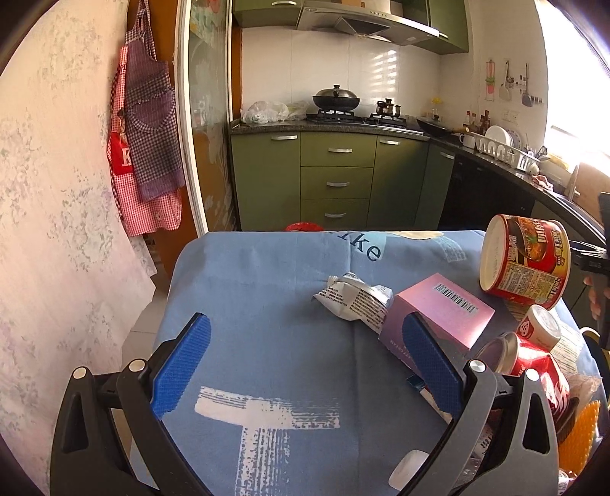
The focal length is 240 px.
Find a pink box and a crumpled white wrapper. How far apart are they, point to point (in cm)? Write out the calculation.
Pink box: pixel (442, 309), depth ≈ 15.8 cm
Crumpled white wrapper: pixel (354, 300), depth ≈ 22.1 cm
Difference across the image ≈ 6.0 cm
Depth difference = 22.1 − 15.8 = 6.3 cm
Distance = √(difference across the image² + depth difference²) = √(6.0² + 6.3²) = 8.7 cm
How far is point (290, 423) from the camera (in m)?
0.146
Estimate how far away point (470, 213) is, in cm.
101.1
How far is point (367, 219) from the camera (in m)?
1.566
